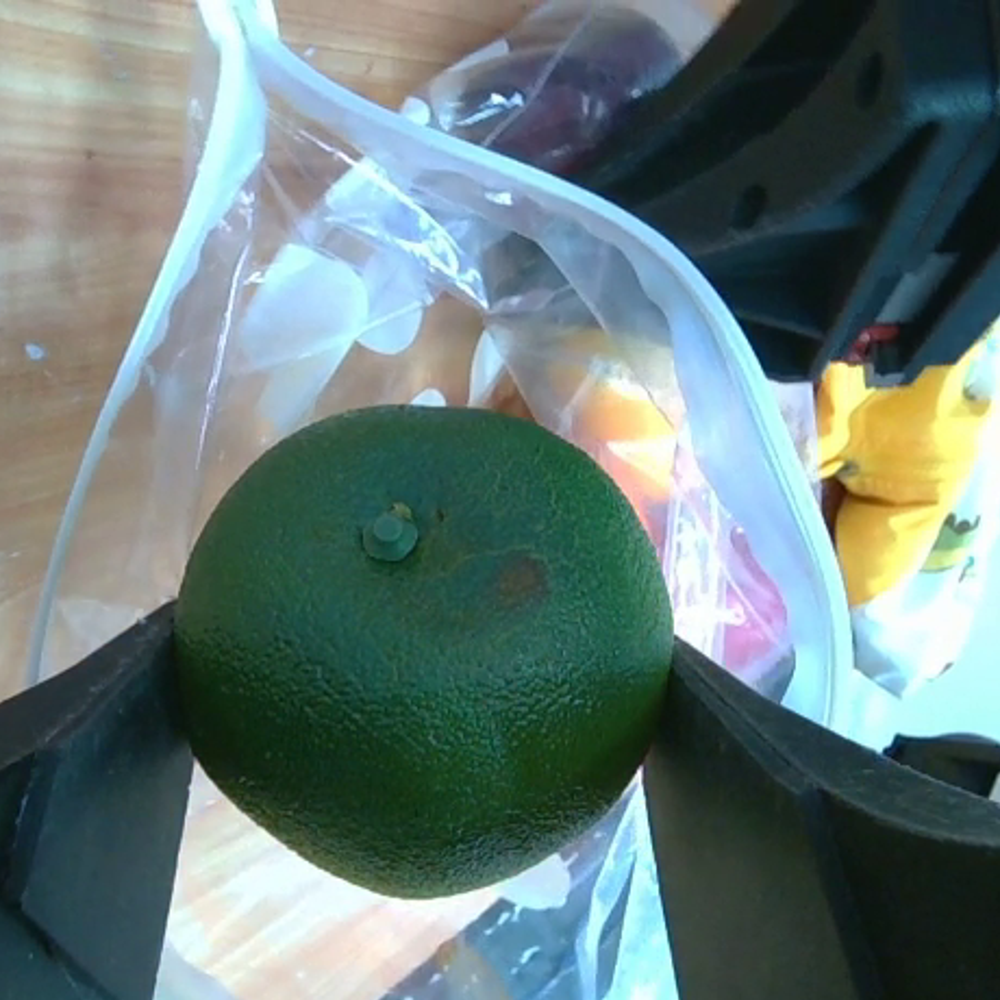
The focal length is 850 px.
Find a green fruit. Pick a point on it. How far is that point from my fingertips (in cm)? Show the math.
Where the fingertips would meet: pixel (421, 635), depth ≈ 14.9 cm
Green fruit: pixel (425, 629), depth ≈ 10.6 cm
Ahead = object depth − fingertip depth = 10.6 − 14.9 = -4.3 cm
Right of the fingertips ≈ 0.1 cm
Down from the fingertips ≈ -0.6 cm
Distance = √(ahead² + right² + down²) = √((-4.3)² + 0.1² + (-0.6)²) = 4.3 cm
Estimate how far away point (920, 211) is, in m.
0.139
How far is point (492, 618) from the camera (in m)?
0.107
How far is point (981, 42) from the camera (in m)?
0.117
